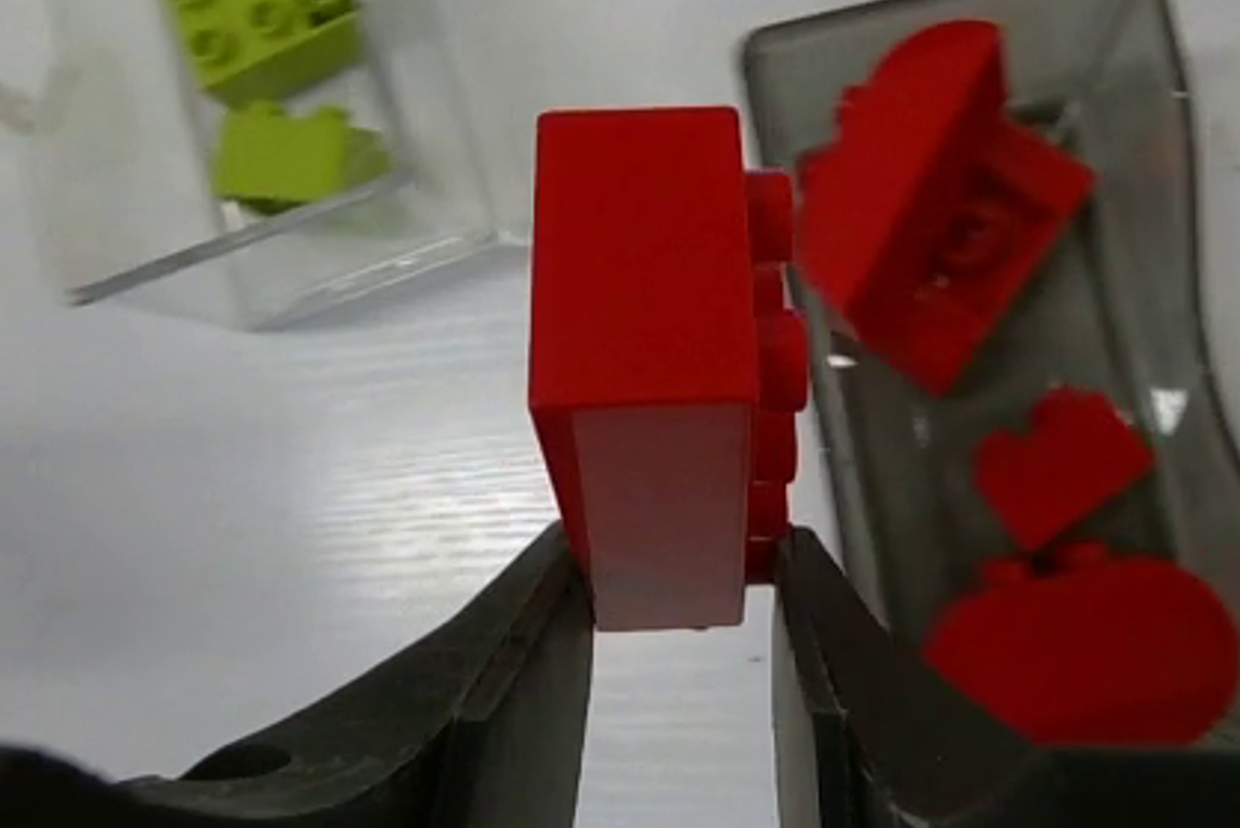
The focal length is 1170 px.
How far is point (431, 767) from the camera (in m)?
0.075
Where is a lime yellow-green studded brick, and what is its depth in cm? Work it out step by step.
Location: (274, 161)
Edges: (216, 152), (387, 167)
Span in pixels = sqrt((387 - 216)^2 + (167 - 152)^2) = 172 px
True span ≈ 3.9 cm
Distance = focal length * true span / span in pixels = 1170 * 3.9 / 172 = 26.5 cm
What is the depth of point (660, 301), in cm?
9.9
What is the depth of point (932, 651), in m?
0.234
